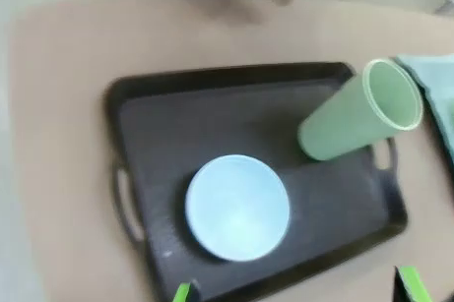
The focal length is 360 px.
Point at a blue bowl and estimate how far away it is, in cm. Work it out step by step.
Pixel: (236, 208)
Edges: (237, 154), (237, 262)
Apparent size = 262 - 154 = 108 px
Actual size ~ 12.3 cm
Depth = focal length * actual size / apparent size = 360 * 12.3 / 108 = 41.0 cm
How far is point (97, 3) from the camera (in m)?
0.43
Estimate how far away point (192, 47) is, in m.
0.49
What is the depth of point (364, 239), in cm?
54.2
